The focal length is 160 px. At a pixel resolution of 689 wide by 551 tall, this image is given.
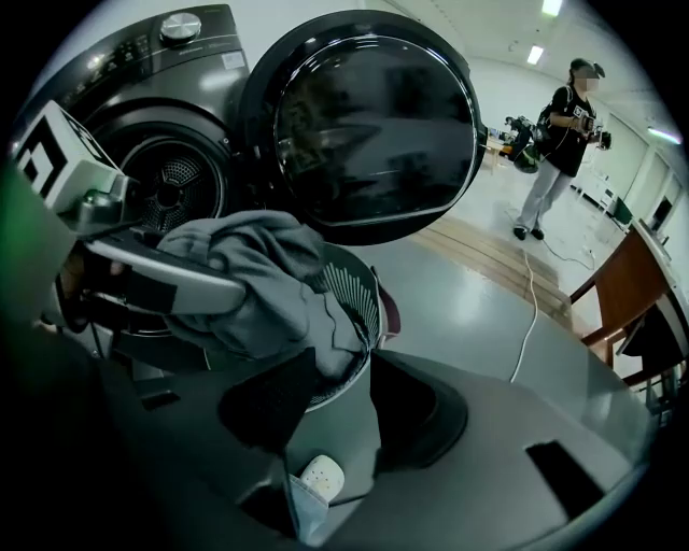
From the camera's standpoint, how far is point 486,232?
917 mm

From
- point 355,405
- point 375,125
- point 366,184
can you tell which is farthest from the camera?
point 355,405

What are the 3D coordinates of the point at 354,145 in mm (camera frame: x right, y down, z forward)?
(18, -201, 217)

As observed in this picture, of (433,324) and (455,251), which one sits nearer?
(433,324)

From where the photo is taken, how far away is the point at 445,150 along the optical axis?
21.6cm

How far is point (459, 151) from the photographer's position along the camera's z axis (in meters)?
0.21

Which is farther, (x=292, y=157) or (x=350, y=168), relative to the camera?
(x=350, y=168)

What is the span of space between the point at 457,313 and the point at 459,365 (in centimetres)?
17.4

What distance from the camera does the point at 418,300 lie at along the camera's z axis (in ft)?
1.78

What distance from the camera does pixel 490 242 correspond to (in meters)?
0.83

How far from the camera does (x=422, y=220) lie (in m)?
0.37

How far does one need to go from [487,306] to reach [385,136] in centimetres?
62.3

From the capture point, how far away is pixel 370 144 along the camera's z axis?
21.9cm

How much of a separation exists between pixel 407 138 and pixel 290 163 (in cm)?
19.4

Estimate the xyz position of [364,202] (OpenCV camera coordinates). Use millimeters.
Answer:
(39, -128, 280)

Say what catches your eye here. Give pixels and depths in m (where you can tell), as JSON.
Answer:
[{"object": "person", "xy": [560, 141]}, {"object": "basket", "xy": [361, 296], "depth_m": 0.380}]

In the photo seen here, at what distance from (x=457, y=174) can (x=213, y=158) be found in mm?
461

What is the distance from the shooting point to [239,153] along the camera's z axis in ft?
0.71
